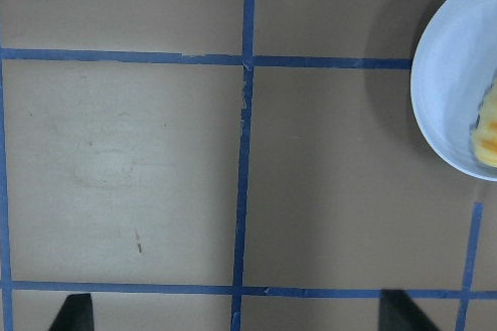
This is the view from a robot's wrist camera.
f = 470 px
Where does the plate at [468, 38] sit, left or right, with respect to the gripper?
A. right
B. left
A
Relative to my fingertips, how far to the side is the bread?
A. left 0.257 m
B. right 0.257 m
B
camera view, up or down, to get the fingers pointed at the bread
A. down
B. up
B
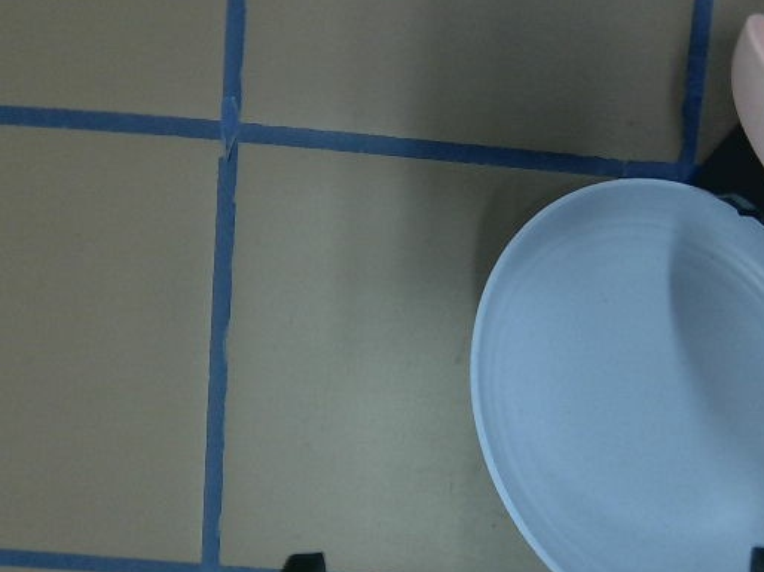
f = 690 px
Where does the plate at [675, 404] sit, left or right, with respect to the gripper?
A. right
B. left
A
